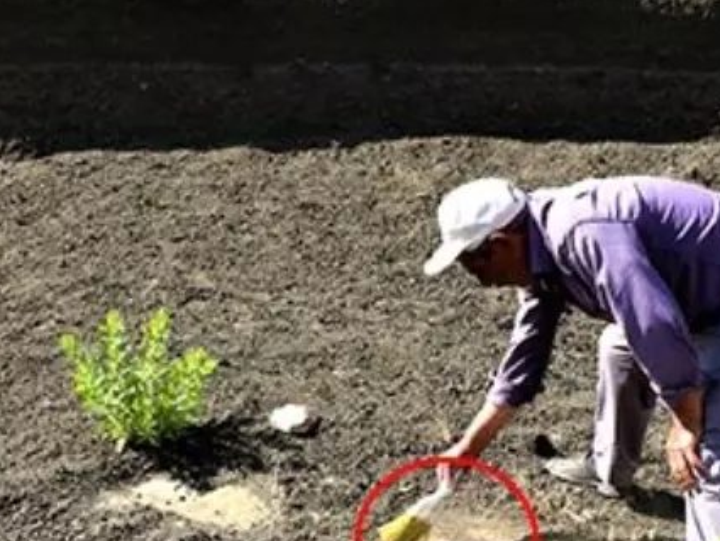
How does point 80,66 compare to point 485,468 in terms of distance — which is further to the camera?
point 80,66

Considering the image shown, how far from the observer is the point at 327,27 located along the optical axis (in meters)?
8.38

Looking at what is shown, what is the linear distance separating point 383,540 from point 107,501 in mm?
973

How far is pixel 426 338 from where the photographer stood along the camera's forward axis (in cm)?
580

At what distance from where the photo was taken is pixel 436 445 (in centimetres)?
488

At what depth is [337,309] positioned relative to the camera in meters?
6.11

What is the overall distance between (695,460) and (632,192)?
2.28 ft

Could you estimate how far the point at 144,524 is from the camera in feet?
14.2

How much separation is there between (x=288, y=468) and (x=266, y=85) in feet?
13.0

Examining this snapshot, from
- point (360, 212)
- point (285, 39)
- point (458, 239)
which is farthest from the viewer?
point (285, 39)

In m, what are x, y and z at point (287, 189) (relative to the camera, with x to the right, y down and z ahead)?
(-0.38, -0.43, 7.38)

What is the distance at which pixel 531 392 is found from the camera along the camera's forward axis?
12.7ft

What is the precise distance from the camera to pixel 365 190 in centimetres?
734

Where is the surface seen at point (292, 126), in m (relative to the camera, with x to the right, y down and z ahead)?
(-0.39, -0.84, 8.10)

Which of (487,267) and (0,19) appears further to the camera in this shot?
(0,19)

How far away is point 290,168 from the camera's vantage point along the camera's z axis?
300 inches

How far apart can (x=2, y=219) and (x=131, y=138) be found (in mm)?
1162

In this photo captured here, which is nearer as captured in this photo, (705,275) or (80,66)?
(705,275)

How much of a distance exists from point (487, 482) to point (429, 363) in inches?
39.9

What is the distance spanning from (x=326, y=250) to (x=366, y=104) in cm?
172

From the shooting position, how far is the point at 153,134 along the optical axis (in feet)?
26.5

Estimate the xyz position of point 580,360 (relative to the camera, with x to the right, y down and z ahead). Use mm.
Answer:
(937, 380, 5655)

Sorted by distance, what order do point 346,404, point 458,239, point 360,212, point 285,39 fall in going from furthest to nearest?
point 285,39
point 360,212
point 346,404
point 458,239
